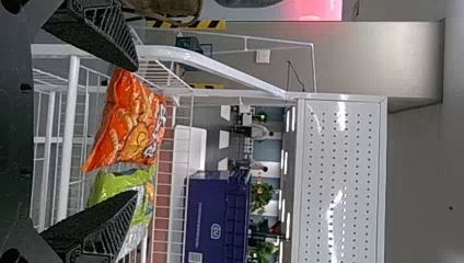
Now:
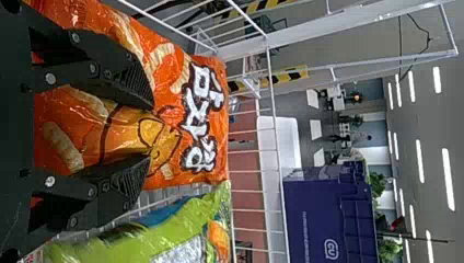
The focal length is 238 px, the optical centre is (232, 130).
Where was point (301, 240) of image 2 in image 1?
[195, 225]
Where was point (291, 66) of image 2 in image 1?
[210, 83]
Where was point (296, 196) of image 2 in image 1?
[196, 190]
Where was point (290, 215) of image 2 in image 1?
[189, 205]
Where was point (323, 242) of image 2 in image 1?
[211, 226]
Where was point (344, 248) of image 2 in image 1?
[224, 230]
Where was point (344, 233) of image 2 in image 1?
[226, 219]
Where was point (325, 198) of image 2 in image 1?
[217, 193]
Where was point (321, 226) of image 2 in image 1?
[211, 214]
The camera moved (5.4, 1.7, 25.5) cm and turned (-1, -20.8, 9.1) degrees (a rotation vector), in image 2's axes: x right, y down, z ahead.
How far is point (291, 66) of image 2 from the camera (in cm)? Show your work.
Same point in image 1: (210, 83)
Lens distortion: small
Corrected for the turn = (210, 83) rotated by (1, 20.8, -9.1) degrees = (290, 74)
Parallax in y = 74 − 66 = 8 px, too small to triangulate
Estimated depth ≈ 200.1 cm
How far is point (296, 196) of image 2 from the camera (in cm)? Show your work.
Same point in image 1: (196, 190)
Lens distortion: small
Corrected for the turn = (196, 190) rotated by (1, 20.8, -9.1) degrees = (293, 185)
Parallax in y = 185 − 196 = -11 px
Pixels from centre = 185 − 130 = 55 px
Depth = (focal length × move down − pixels from centre × move ahead) / parallax = (238 × 1.7 − 55 × 25.5) / (-11) = (404.6 − 1402.5) / (-11) = -997.9 / (-11) = 90.7 cm
